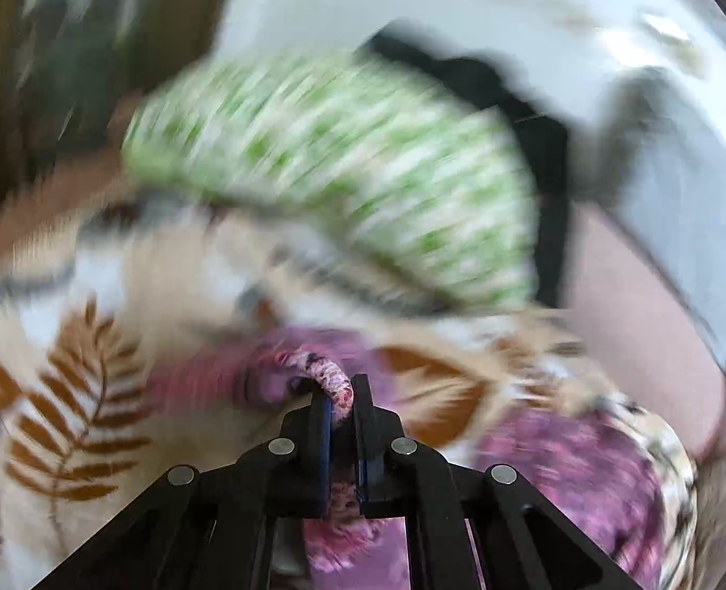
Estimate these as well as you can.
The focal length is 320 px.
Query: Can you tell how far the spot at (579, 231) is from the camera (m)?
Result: 0.421 meters or so.
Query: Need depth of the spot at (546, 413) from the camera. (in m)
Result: The depth is 0.327 meters.
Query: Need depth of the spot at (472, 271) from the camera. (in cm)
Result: Looks like 31.9 centimeters.
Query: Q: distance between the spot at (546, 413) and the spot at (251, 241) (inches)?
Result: Looks like 15.5 inches.
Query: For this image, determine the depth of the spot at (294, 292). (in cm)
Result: Roughly 30.0 centimeters from the viewpoint.
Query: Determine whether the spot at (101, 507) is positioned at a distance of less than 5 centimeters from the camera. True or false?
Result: false
